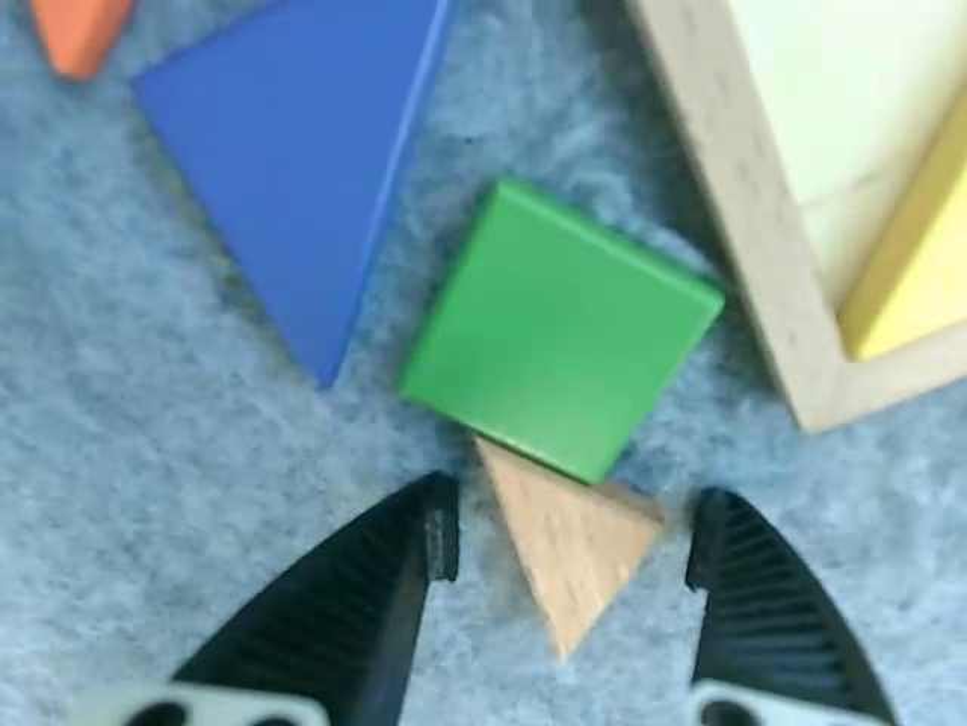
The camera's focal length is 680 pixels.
Output the position of the green square relative to the camera: x, y, z in mm, axes x forward, y right, z down.
Answer:
(94, 8, -4)
How is the yellow triangle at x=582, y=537 positioned relative to the camera? Give its x, y, z in mm, where the axes are x forward, y right, z down.
Answer:
(109, 13, 28)
